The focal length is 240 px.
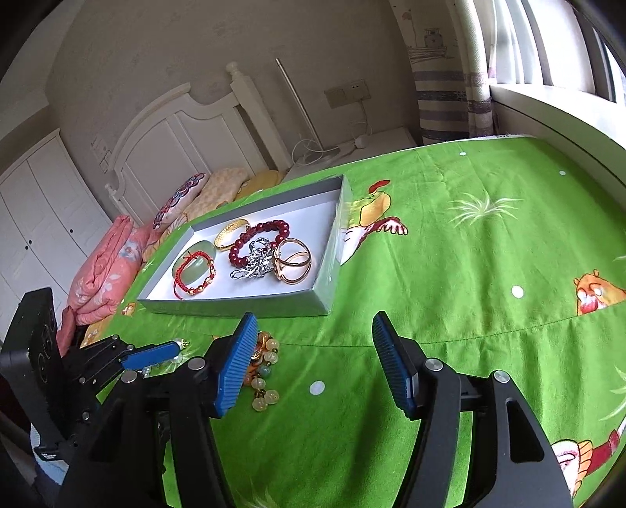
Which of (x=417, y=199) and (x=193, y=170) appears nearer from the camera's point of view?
(x=417, y=199)

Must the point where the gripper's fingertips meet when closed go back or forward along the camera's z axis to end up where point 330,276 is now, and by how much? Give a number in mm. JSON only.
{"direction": "forward", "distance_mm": 52}

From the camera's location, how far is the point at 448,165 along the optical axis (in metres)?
0.25

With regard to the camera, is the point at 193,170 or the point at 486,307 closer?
the point at 486,307

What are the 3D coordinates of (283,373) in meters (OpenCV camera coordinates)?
(-0.022, 0.080, 0.154)

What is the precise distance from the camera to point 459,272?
0.492 feet

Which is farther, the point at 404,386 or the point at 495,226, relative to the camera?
the point at 495,226

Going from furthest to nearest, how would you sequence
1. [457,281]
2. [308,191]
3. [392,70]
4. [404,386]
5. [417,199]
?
1. [392,70]
2. [308,191]
3. [417,199]
4. [457,281]
5. [404,386]

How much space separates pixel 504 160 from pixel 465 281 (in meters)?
0.21

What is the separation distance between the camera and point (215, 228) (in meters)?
0.37

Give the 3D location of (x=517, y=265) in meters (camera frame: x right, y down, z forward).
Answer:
(0.146, 0.005, 0.128)

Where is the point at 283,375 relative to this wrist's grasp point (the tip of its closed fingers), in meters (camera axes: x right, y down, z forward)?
(-0.023, 0.045, 0.024)

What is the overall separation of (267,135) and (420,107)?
660 mm

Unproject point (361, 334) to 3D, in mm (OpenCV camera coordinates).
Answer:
(31, 50, 152)

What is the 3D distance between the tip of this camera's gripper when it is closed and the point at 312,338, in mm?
43

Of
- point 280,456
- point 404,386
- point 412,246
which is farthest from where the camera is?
point 412,246

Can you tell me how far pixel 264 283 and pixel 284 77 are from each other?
0.88 metres

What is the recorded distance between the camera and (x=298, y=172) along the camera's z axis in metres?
0.89

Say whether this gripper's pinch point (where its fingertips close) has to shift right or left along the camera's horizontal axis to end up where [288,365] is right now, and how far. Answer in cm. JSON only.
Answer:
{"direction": "left", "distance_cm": 2.0}

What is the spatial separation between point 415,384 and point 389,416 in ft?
0.20

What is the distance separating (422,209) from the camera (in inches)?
8.54

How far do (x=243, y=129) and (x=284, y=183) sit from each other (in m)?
0.78

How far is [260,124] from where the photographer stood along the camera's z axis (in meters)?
0.92

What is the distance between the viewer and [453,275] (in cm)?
15.1

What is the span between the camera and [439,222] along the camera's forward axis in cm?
19.5

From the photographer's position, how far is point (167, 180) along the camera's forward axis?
48.72 inches

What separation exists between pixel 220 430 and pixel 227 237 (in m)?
0.27
